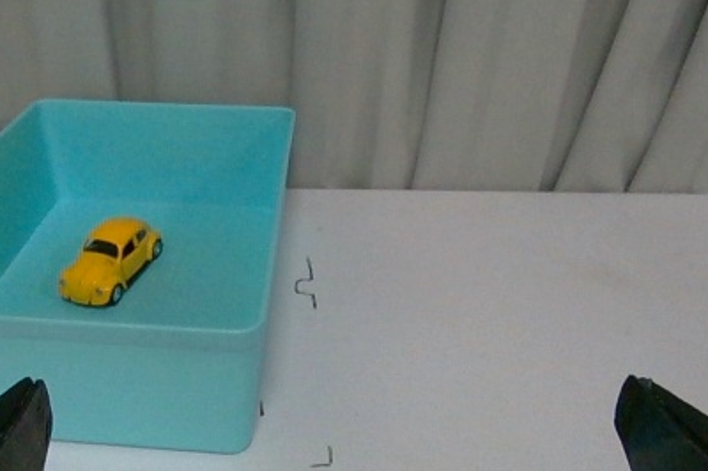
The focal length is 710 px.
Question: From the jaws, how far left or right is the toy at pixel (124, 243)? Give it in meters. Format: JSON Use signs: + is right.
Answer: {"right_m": -0.108}

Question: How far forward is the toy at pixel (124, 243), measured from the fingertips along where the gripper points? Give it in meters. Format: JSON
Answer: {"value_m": 0.374}

